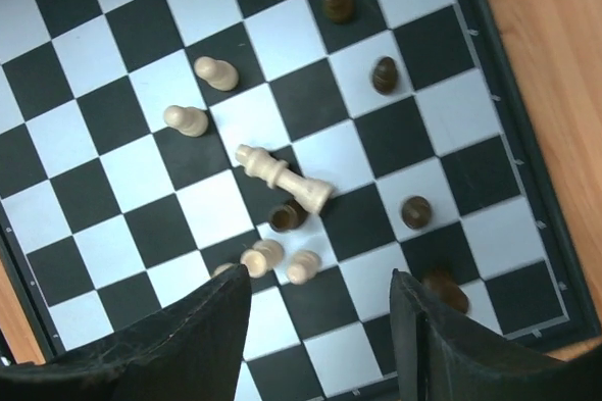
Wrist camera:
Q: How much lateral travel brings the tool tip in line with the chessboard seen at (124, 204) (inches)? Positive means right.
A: -5
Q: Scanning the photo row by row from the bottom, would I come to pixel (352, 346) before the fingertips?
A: yes
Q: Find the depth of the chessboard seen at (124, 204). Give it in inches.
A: 10
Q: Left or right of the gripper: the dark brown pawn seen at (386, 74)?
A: right
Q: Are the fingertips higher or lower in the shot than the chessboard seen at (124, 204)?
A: lower
